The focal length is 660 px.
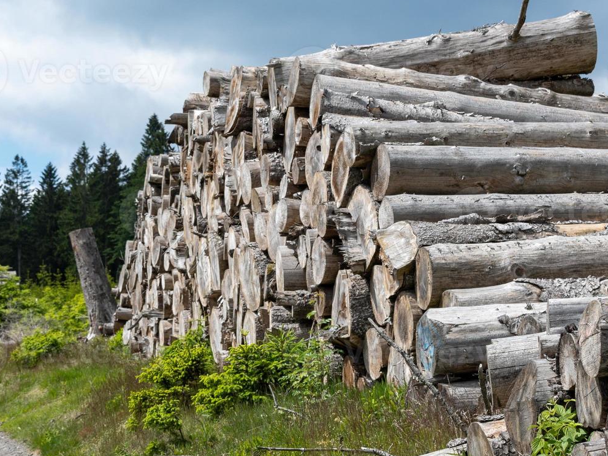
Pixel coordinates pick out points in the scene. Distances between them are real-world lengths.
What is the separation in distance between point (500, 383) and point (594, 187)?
3515 mm

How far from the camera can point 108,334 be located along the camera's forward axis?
15808mm

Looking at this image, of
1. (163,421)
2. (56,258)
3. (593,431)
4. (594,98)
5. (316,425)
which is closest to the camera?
(593,431)

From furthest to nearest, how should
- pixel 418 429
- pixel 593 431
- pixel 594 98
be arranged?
pixel 594 98, pixel 418 429, pixel 593 431

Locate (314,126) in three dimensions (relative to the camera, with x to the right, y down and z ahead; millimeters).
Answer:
(110, -1008, 6557)

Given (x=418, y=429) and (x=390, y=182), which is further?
(x=390, y=182)

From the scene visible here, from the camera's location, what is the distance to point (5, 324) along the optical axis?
1794 cm

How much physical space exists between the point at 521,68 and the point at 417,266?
563 cm

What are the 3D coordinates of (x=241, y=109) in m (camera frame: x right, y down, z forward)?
(-0.79, -1.52, 8.51)

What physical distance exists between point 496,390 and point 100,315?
45.0ft

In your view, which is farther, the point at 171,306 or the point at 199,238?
the point at 171,306

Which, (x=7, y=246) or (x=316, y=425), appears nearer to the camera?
(x=316, y=425)

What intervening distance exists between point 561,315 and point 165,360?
17.0 ft

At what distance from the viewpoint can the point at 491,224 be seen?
17.8 feet

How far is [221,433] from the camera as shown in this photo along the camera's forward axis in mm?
6033

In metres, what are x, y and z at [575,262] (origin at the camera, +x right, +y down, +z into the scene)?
(2.15, 0.27, 5.07)

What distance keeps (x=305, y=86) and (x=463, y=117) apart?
5.64ft

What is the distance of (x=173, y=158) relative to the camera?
12.7m

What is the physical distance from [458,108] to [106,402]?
554 centimetres

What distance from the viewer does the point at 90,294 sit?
16066 mm

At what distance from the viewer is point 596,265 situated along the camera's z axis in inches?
202

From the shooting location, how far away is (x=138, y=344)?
13297 millimetres

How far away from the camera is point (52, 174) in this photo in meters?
66.2
